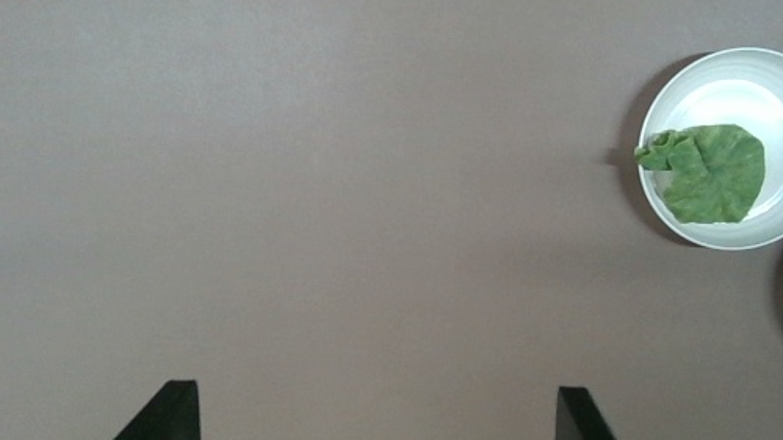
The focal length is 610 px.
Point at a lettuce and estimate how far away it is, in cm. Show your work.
Location: (716, 165)
Endpoints: (700, 126), (700, 221)
Apparent size = 221 - 126 = 95 px
True size: about 9.6 cm
Distance from the camera = focal length * true size / apparent size = 610 * 9.6 / 95 = 61.6 cm
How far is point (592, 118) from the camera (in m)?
0.610
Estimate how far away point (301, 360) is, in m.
0.648
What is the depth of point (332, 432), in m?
0.659
